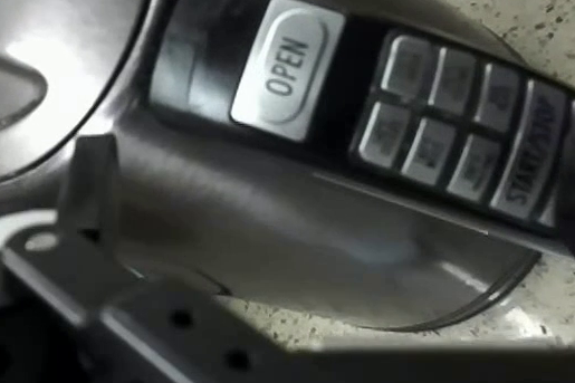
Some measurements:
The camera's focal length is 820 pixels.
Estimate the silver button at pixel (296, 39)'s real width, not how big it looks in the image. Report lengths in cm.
roughly 1.7 centimetres
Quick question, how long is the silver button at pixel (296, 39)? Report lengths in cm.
Around 2.9 centimetres, longest side.
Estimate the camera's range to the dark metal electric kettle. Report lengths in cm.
About 18.6 centimetres from the camera.
